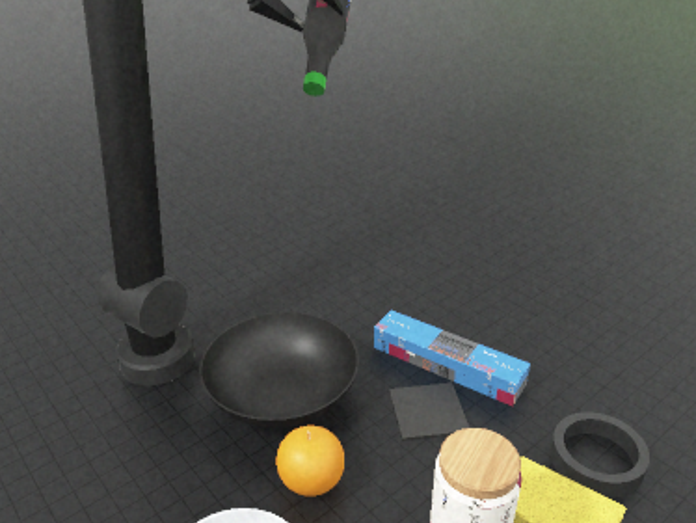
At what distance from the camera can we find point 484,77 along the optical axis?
182.7 cm

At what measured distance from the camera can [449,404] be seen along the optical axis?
0.778m

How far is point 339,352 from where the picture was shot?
2.696 ft

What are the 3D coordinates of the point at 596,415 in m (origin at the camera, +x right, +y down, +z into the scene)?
(0.280, 0.175, 0.734)

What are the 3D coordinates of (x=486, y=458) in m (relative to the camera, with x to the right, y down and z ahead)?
(0.118, 0.169, 0.550)

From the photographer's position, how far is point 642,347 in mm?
868

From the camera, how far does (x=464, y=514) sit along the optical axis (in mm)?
543

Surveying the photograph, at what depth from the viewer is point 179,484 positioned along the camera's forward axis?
68.9 centimetres

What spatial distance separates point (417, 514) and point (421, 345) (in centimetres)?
22.5

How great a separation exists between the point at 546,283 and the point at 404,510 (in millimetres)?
468

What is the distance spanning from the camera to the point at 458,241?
110.0cm

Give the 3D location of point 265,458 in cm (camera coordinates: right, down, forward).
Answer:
(-9.3, 22.2, 71.7)

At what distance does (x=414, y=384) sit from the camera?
81.4 centimetres

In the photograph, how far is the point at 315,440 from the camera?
0.655 metres
